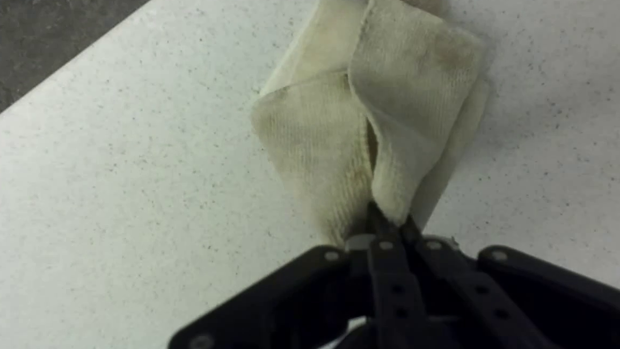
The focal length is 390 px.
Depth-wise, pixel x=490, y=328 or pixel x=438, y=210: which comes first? Pixel x=490, y=328
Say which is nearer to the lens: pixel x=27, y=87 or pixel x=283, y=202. Pixel x=283, y=202
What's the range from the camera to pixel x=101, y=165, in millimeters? 292 millimeters
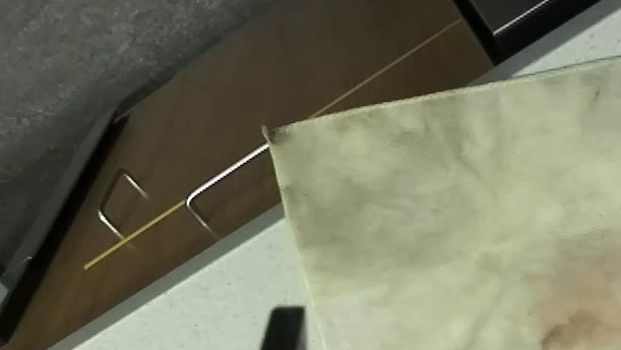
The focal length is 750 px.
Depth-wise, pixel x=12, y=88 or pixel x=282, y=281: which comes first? Pixel x=282, y=281
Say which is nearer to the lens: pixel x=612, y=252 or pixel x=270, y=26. Pixel x=612, y=252
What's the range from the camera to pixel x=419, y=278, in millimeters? 551 millimeters
